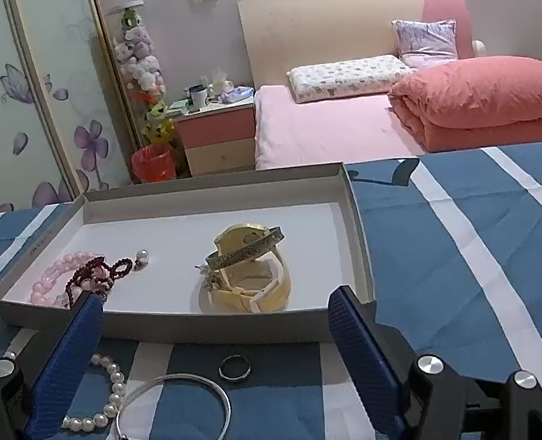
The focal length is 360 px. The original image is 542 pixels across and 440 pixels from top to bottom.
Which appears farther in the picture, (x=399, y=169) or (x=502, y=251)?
(x=399, y=169)

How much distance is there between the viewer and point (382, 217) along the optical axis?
341 mm

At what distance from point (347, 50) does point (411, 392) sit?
2207mm

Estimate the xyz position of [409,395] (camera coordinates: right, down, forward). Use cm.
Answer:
(3.3, 4.0, 7.2)

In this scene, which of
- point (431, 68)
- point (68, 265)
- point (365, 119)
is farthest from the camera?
point (365, 119)

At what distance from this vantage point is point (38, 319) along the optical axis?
25.0 centimetres

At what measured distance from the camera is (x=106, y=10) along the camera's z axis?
1843mm

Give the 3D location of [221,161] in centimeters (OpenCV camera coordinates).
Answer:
(-28.4, -33.7, 205.2)

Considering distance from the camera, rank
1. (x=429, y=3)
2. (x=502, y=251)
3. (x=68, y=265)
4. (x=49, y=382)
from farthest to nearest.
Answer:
(x=429, y=3) > (x=68, y=265) > (x=502, y=251) > (x=49, y=382)

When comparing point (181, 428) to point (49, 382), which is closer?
point (49, 382)

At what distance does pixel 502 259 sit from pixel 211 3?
85.30 inches

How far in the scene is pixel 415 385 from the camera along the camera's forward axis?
0.07 m

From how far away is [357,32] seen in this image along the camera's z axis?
191.4 centimetres

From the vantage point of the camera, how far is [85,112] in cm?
170.7

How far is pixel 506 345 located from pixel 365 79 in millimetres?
1694

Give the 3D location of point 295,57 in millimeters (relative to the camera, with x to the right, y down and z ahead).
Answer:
(169, -955, 2000)

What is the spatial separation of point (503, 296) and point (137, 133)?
247.9cm

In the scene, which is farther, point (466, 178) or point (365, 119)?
point (365, 119)

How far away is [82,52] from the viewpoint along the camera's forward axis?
1.68m

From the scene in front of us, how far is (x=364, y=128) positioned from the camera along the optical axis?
4.440 feet

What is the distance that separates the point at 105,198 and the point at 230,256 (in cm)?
24.0

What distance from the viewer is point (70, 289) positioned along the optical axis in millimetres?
296

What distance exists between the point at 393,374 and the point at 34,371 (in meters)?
0.08
